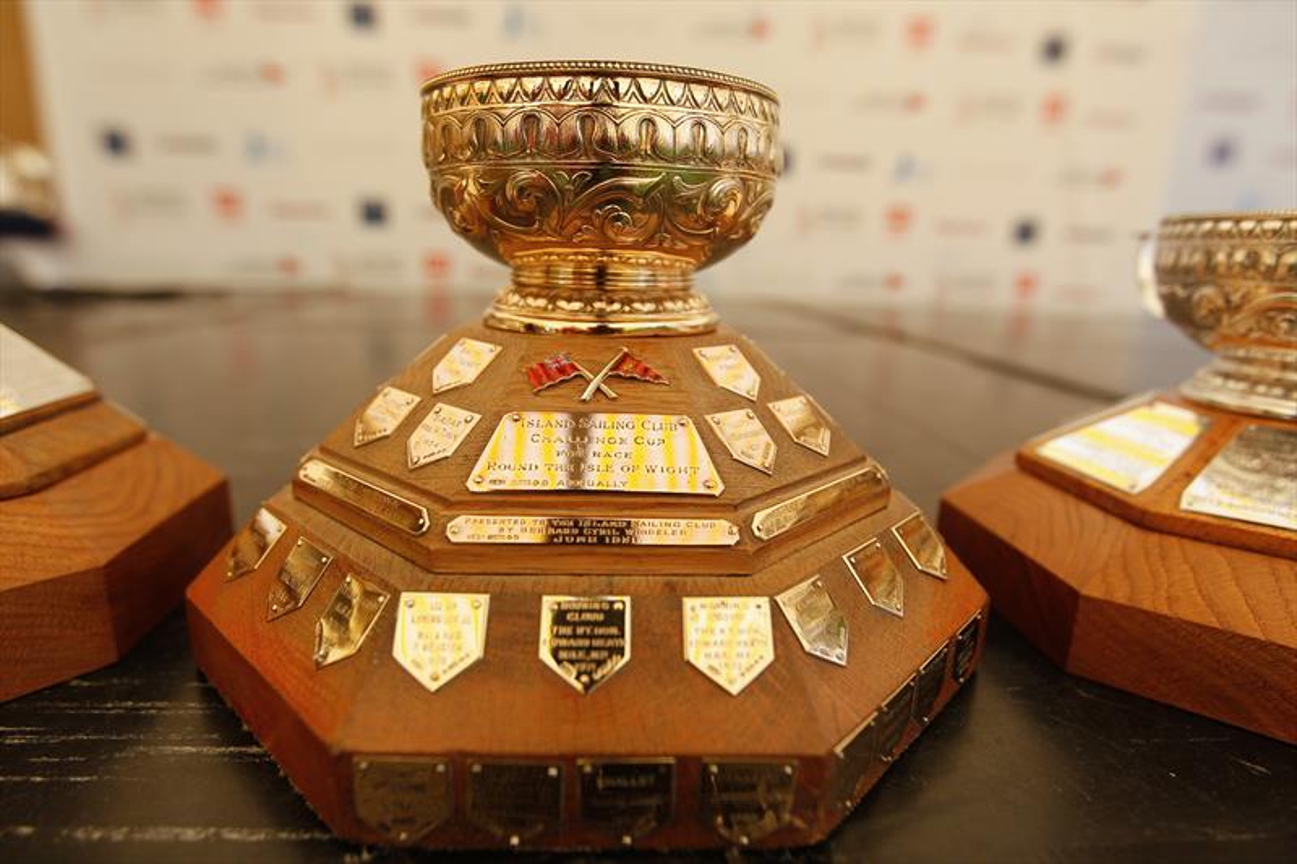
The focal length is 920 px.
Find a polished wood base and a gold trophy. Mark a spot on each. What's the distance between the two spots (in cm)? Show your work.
Polished wood base: pixel (545, 702), depth ≈ 32.3 cm
Gold trophy: pixel (590, 522), depth ≈ 35.3 cm
Difference across the image ≈ 6.2 cm
Depth difference = 35.3 - 32.3 = 3.0 cm
Straight-line distance = √(difference across the image² + depth difference²) = √(6.2² + 3.0²) = 6.9 cm
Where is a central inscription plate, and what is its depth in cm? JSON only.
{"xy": [592, 532], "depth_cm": 35.2}
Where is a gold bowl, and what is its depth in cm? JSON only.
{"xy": [600, 185], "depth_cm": 38.1}
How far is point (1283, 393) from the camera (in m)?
0.477
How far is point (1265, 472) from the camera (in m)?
0.445
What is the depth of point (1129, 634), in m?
0.429
